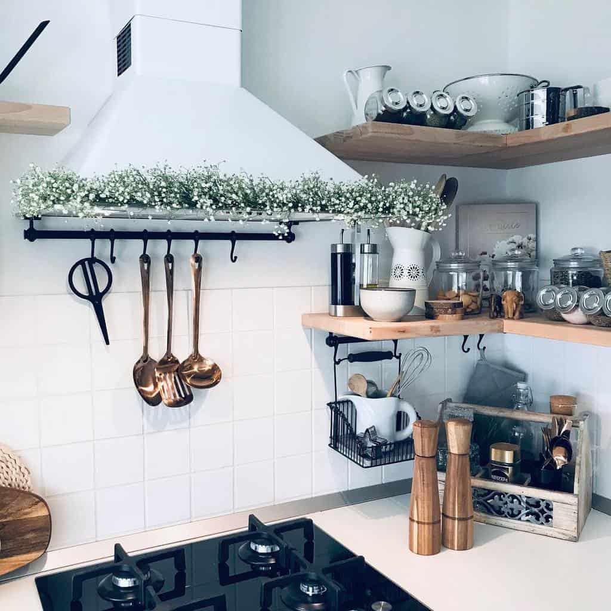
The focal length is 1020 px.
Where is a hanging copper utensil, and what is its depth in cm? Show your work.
Pixel: (168, 360)
Opposite edges: (168, 252), (173, 406)
Size in pixels = √((173 - 168)² + (406 - 252)²) = 154 px
True size ≈ 30.4 cm
Depth = focal length × true size / size in pixels = 1020 × 30.4 / 154 = 201.4 cm
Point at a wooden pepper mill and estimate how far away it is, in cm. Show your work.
Pixel: (425, 491)
Opposite edges: (424, 555), (425, 420)
Size in pixels = √((425 - 424)² + (555 - 420)²) = 135 px
True size ≈ 26.3 cm
Depth = focal length × true size / size in pixels = 1020 × 26.3 / 135 = 198.7 cm
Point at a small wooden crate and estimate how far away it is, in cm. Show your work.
Pixel: (531, 498)
Opposite edges: (441, 412), (586, 517)
Size in pixels = √((586 - 441)² + (517 - 412)²) = 179 px
True size ≈ 36.6 cm
Depth = focal length × true size / size in pixels = 1020 × 36.6 / 179 = 208.6 cm
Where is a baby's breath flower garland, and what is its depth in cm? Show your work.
Pixel: (227, 196)
Opposite edges: (13, 183), (443, 204)
Size in pixels = √((443 - 13)² + (204 - 183)²) = 431 px
True size ≈ 74.6 cm
Depth = focal length × true size / size in pixels = 1020 × 74.6 / 431 = 176.5 cm
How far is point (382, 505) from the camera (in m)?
2.23
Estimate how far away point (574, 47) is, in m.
2.22
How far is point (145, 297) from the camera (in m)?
1.99
